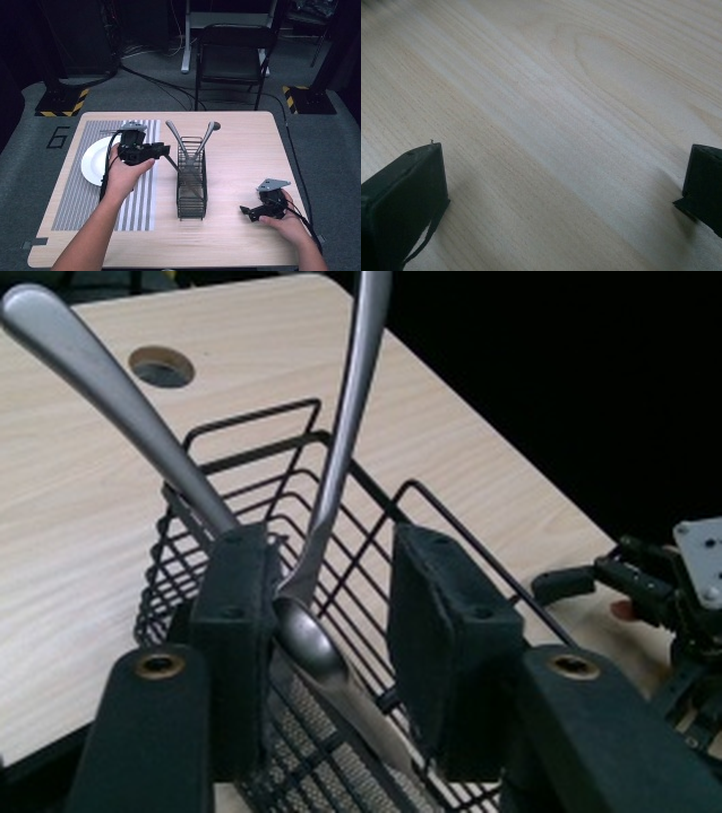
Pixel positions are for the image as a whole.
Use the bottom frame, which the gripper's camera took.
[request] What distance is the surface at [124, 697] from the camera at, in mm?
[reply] 62 millimetres
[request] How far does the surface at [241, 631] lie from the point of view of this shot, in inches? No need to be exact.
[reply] 3 inches
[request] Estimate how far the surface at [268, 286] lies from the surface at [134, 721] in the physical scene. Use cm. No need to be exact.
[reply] 56 centimetres
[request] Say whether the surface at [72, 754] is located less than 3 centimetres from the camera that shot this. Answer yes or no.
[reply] no
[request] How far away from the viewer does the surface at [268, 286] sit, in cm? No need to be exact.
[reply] 55 centimetres
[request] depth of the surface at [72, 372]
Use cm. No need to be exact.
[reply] 16 centimetres
